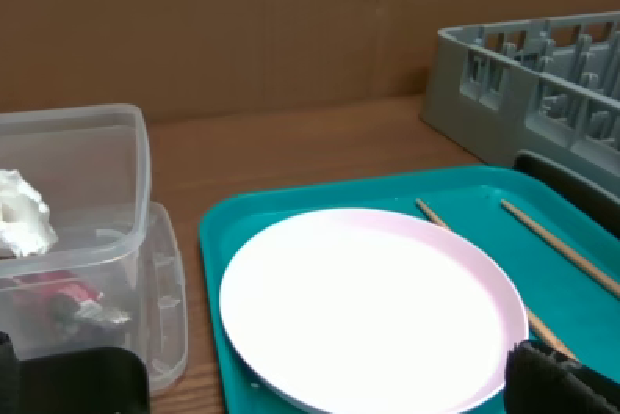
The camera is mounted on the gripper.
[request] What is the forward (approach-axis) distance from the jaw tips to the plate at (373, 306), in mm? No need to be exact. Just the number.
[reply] 193
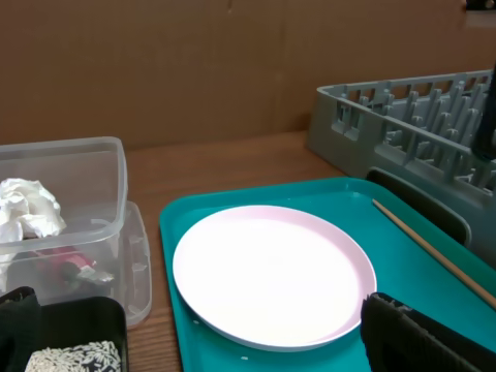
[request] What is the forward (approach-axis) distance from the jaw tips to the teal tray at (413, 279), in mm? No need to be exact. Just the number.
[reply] 181
